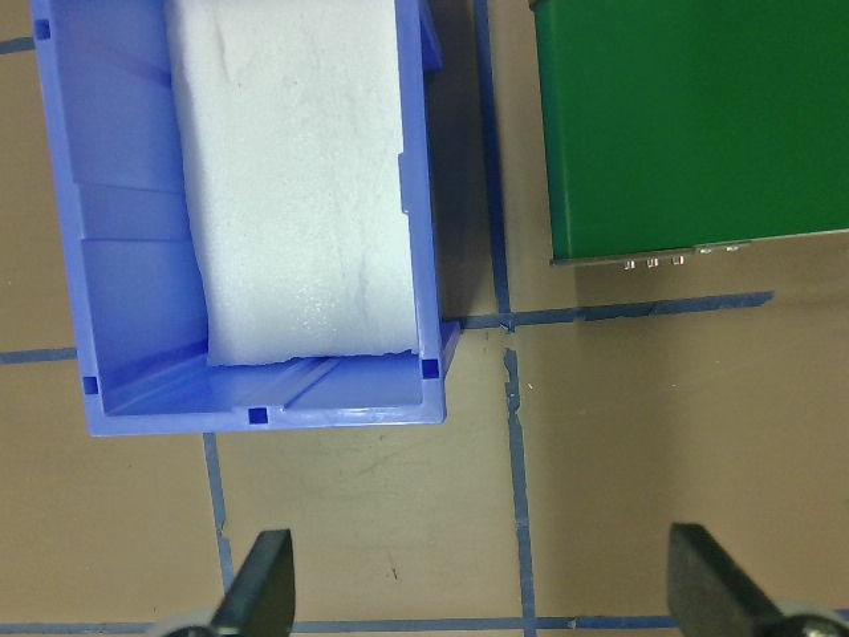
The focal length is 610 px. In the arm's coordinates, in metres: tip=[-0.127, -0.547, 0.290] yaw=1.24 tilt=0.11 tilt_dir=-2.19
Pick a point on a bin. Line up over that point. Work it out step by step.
Bin: at (149, 381)
Where the gripper would land: (490, 365)
Offset right in the picture: about -0.209 m
Offset up in the picture: about 0.005 m (measured in the arm's xy plane; from this camera angle, the point appears below the landing spot)
Picture right, in the arm's axes = (cos(yaw), sin(yaw)) = (cos(1.24), sin(1.24)) = (0.325, 0.946)
Picture up, in the arm's axes = (-sin(yaw), cos(yaw)) = (-0.946, 0.325)
Move = offset right * picture right + offset up * picture up = -0.209 * (0.325, 0.946) + 0.005 * (-0.946, 0.325) = (-0.073, -0.196) m
New position = tip + move = (-0.127, -0.547) + (-0.073, -0.196) = (-0.200, -0.743) m
Length of the move = sqrt((-0.073)^2 + (-0.196)^2) = 0.209 m
Already lined up (within 0.02 m)? 0.209 >= 0.02, so no
